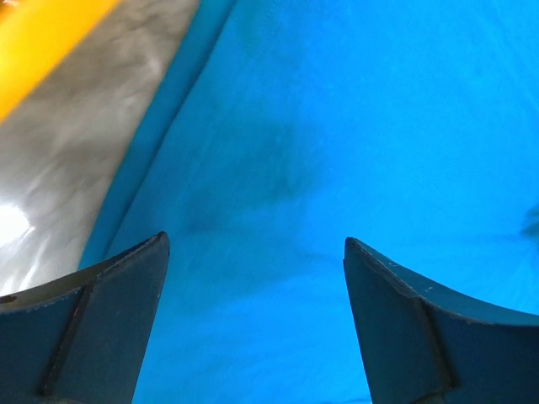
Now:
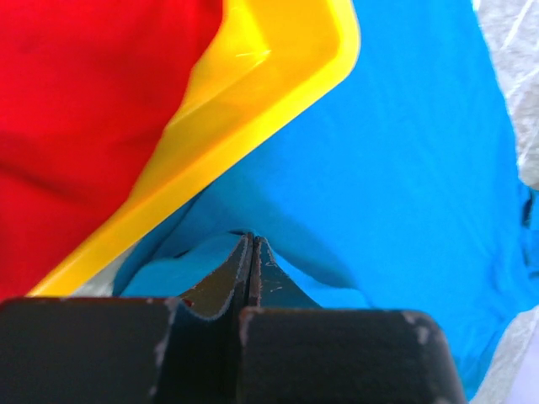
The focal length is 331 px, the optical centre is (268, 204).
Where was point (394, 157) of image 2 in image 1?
[415, 45]
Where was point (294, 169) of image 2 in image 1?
[259, 79]
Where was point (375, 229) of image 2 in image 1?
[397, 154]
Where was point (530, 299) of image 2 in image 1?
out of view
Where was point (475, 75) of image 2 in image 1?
out of view
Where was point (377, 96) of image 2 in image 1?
out of view
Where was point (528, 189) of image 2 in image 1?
out of view
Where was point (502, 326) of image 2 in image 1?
out of view
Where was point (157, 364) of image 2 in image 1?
on the gripper
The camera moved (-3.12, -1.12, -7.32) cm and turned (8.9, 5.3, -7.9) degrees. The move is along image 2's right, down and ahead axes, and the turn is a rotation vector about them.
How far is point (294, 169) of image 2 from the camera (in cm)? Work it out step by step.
In image 1: (259, 79)
Lens distortion: small
Without the rotation = (259, 79) rotated by (-8.9, -5.3, 7.9) degrees = (243, 132)
Disparity in x = 243 - 294 = -51 px
Pixels from centre = 243 - 268 = -25 px
Depth = (focal length * move right - pixels from centre * move ahead) / disparity = (331 * (-3.12) - (-25) * (-7.32)) / (-51) = (-1032.72 - 183) / (-51) = -1215.72 / (-51) = 23.8 cm
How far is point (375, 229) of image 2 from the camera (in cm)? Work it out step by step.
In image 1: (397, 154)
Lens distortion: small
Without the rotation = (397, 154) rotated by (-8.9, -5.3, 7.9) degrees = (364, 222)
Disparity in x = 364 - 375 = -11 px
Pixels from centre = 364 - 268 = 96 px
Depth = (focal length * move right - pixels from centre * move ahead) / disparity = (331 * (-3.12) - 96 * (-7.32)) / (-11) = (-1032.72 - (-702.72)) / (-11) = -330 / (-11) = 30.0 cm
